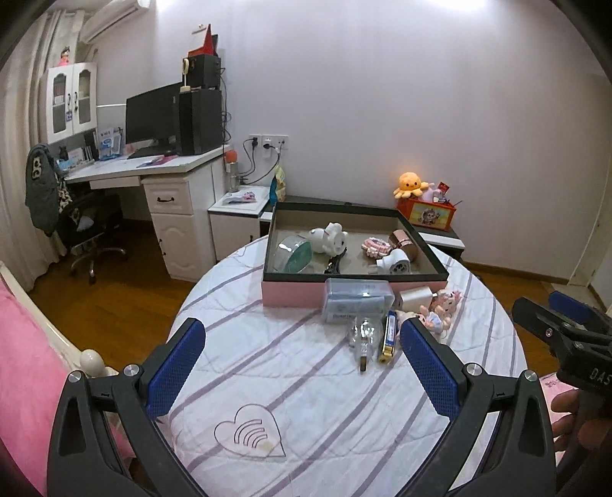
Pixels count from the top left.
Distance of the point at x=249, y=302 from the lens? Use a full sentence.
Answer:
The camera is separated from the point at x=249, y=302 by 323 mm.
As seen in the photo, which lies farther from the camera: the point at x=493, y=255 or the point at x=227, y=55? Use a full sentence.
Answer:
For the point at x=493, y=255 versus the point at x=227, y=55, the deeper object is the point at x=493, y=255.
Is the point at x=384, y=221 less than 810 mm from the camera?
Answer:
yep
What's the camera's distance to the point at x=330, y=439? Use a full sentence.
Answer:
The distance between the lens and the point at x=330, y=439 is 173 mm.
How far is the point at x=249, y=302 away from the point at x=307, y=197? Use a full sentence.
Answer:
The estimated distance from the point at x=307, y=197 to the point at x=249, y=302 is 1240 mm.
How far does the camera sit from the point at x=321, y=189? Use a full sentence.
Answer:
The camera's distance to the point at x=321, y=189 comes out to 1453 mm.
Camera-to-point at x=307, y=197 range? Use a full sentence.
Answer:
The range from the camera to the point at x=307, y=197 is 1485 mm.
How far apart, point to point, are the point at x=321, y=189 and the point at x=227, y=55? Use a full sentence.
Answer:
The vector from the point at x=321, y=189 to the point at x=227, y=55 has a length of 1087 mm.
